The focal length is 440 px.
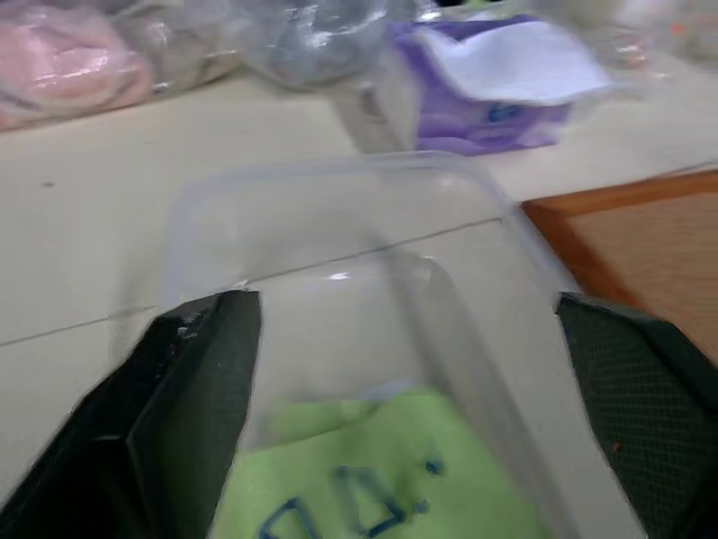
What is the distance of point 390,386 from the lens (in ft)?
0.611

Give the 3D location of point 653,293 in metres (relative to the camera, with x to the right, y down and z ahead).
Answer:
(0.148, 0.011, 0.217)

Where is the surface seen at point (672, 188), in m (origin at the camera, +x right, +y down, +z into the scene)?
(0.202, -0.053, 0.279)

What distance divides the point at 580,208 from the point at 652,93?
232 millimetres

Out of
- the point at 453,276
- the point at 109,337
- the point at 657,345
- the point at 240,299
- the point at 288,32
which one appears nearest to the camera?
the point at 657,345

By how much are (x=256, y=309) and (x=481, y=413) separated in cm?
11.6

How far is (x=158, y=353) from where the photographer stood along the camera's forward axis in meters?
0.066

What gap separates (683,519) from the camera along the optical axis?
6.1 centimetres

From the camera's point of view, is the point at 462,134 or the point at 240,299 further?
the point at 462,134

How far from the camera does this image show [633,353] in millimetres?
73

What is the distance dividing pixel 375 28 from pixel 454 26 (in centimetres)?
8.8

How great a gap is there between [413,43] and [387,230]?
13.7cm

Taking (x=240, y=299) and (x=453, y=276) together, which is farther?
(x=453, y=276)

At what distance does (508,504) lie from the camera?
14.3 centimetres

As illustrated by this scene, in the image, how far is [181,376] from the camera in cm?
6.3

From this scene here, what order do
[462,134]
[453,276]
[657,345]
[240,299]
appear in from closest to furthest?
1. [657,345]
2. [240,299]
3. [453,276]
4. [462,134]

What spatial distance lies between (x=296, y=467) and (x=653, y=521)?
11.4 centimetres

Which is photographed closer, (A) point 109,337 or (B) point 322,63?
(A) point 109,337

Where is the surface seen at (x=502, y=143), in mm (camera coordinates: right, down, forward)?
(106, -93, 322)

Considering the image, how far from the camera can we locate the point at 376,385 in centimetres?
18.7

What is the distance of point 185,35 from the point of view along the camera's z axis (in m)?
0.350

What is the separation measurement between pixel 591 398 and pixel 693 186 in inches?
10.63

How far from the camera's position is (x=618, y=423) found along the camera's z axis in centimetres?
7.7
